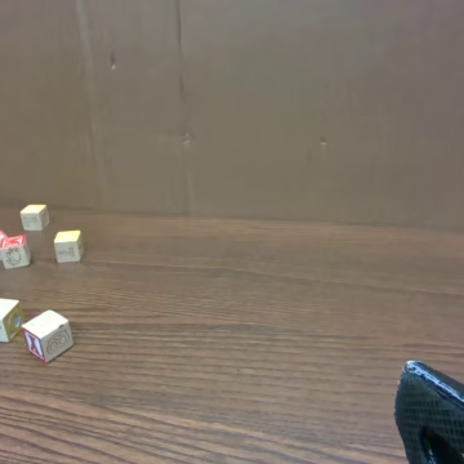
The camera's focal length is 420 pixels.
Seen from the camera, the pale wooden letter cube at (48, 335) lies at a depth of 36.2 cm.
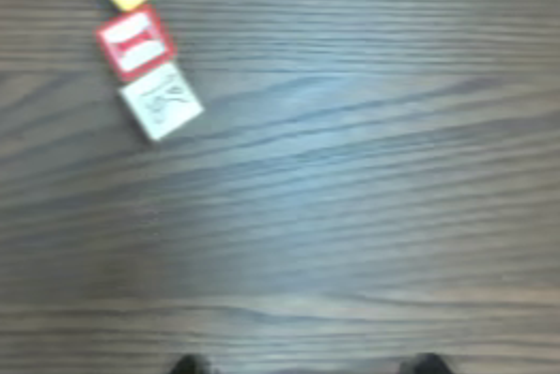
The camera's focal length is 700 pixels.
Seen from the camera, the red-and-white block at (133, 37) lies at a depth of 34.1 cm.
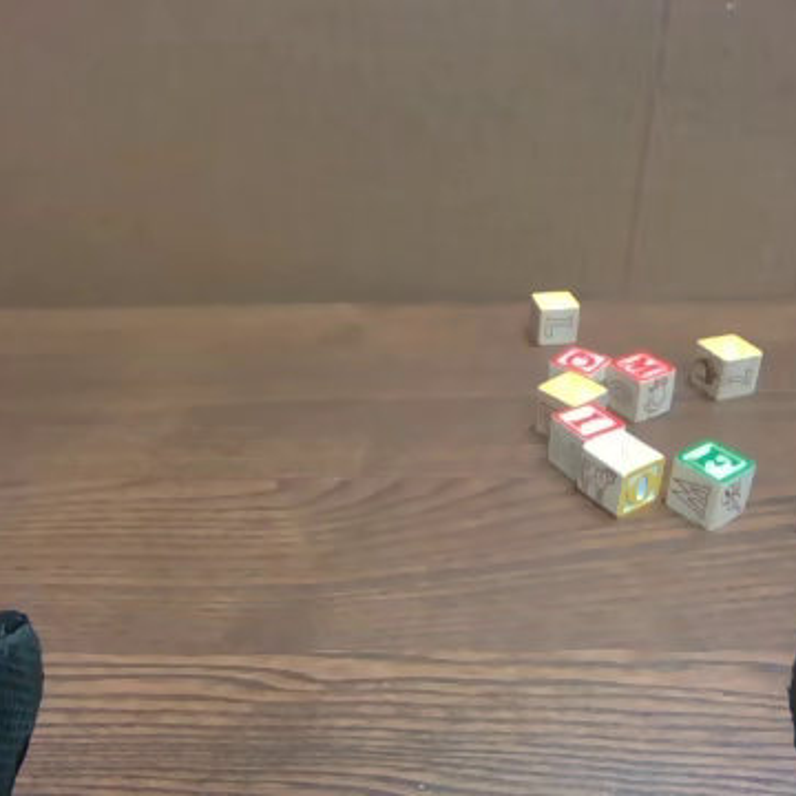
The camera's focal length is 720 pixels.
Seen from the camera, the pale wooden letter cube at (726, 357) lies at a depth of 45.4 cm.
